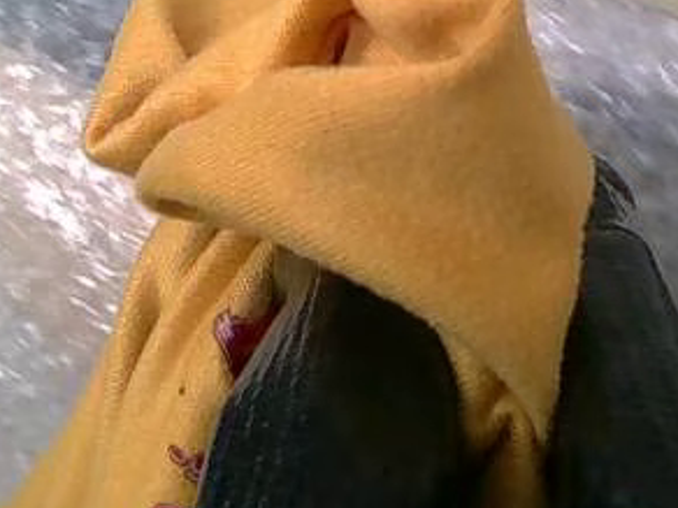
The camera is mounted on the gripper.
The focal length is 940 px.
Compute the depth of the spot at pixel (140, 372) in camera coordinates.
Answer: Maybe 9.5 centimeters.
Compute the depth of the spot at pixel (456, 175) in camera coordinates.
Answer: Maybe 6.3 centimeters.
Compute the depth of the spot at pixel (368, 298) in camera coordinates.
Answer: Maybe 6.5 centimeters.
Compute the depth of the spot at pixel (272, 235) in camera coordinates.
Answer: Maybe 6.5 centimeters.
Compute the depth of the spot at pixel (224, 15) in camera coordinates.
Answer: Maybe 8.8 centimeters.
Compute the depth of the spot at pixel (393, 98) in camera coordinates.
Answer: Maybe 6.3 centimeters.
